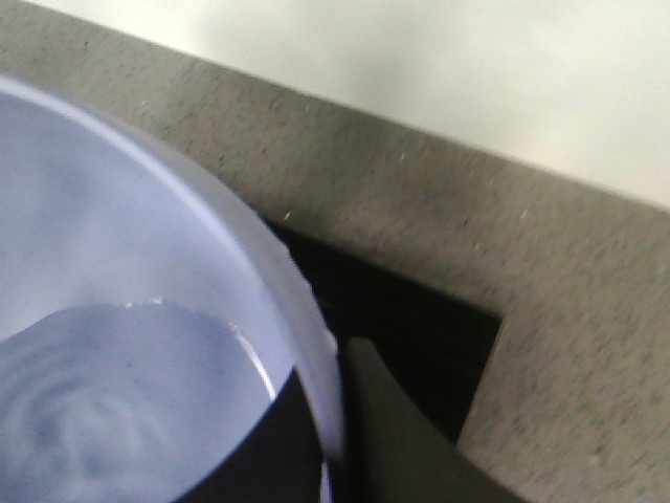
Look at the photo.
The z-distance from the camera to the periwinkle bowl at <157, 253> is 147 mm.
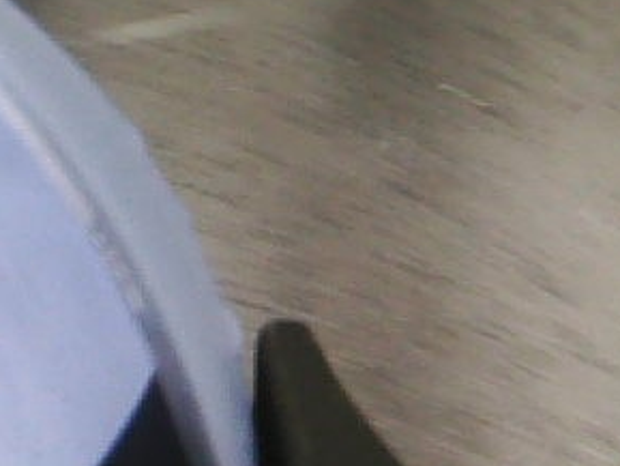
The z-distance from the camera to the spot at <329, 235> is 253 mm.
